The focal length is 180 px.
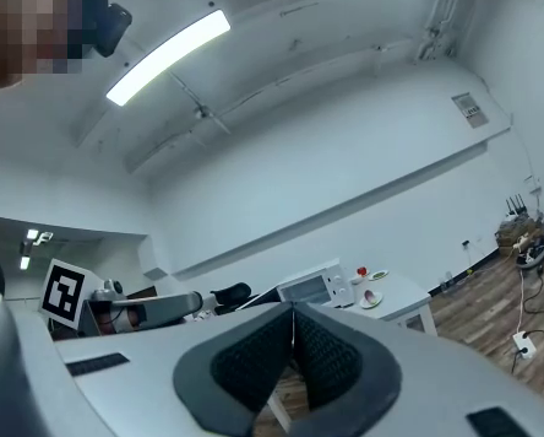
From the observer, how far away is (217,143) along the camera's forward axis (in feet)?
8.518

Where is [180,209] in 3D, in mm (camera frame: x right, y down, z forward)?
(-1364, -128, 2677)

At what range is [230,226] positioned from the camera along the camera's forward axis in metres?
2.380

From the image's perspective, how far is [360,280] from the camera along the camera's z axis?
126.6 cm

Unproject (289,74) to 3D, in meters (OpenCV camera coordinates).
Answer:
(0.166, -1.699, 1.840)

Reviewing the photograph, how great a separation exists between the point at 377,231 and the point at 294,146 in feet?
4.747

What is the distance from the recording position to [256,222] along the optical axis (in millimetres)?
2271

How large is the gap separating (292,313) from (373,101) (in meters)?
2.740

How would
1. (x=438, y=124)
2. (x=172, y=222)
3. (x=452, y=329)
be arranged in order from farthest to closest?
(x=172, y=222), (x=438, y=124), (x=452, y=329)

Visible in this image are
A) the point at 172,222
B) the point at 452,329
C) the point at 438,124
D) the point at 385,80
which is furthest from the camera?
the point at 172,222

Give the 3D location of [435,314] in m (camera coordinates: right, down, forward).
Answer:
(1.589, 0.996, 1.315)

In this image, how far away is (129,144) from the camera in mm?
2322

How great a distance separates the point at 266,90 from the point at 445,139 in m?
2.382

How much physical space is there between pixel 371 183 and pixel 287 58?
1850 millimetres

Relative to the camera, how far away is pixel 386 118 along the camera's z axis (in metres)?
1.864

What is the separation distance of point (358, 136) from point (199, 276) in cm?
285.7

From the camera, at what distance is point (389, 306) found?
0.707 m

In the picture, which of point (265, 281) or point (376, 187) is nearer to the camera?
point (376, 187)

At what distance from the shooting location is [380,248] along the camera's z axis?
6.206 feet

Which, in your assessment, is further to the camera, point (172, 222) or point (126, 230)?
point (172, 222)

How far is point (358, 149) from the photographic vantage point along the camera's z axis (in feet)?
6.407

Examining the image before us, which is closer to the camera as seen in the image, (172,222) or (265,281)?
(265,281)

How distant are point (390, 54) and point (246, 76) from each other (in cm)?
203.2
